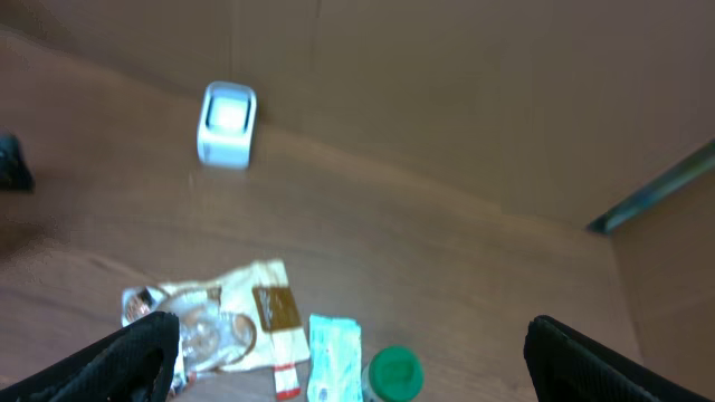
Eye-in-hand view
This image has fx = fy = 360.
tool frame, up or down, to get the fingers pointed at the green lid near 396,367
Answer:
Down.
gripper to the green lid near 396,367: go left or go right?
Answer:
Right.
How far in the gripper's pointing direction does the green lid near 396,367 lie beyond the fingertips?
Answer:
10.0 in.
